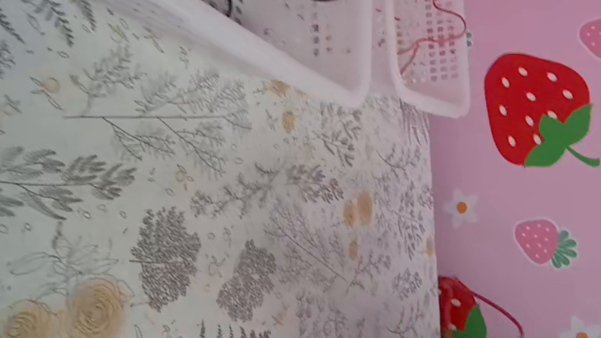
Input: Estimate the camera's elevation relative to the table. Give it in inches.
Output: 12 in.
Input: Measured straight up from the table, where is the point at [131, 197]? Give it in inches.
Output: 0 in.
